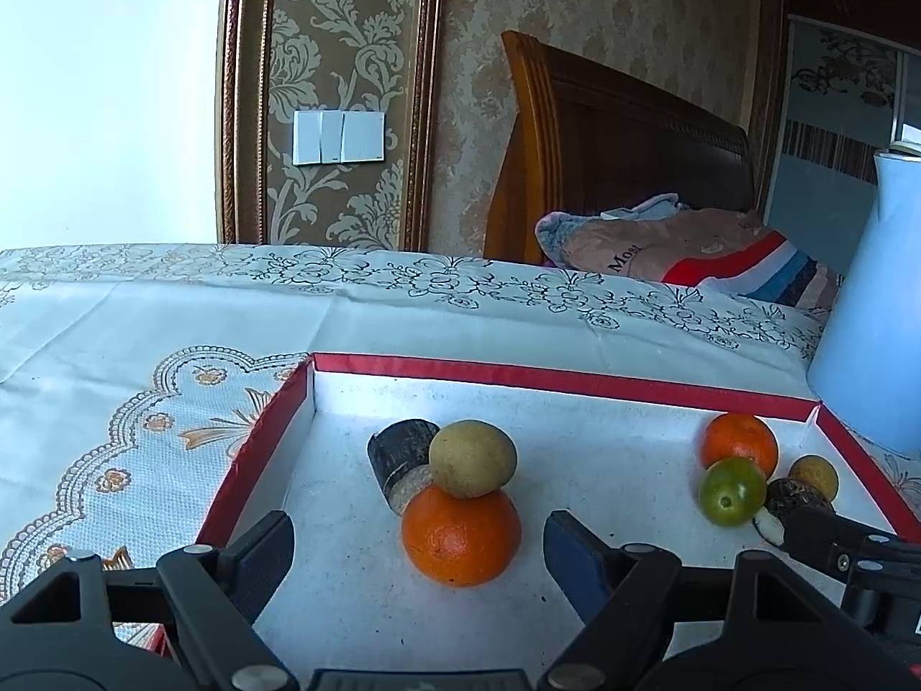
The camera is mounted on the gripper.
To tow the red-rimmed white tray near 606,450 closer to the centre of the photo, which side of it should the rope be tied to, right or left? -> left
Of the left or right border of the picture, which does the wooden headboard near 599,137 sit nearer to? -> right
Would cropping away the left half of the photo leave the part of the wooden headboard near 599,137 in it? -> yes
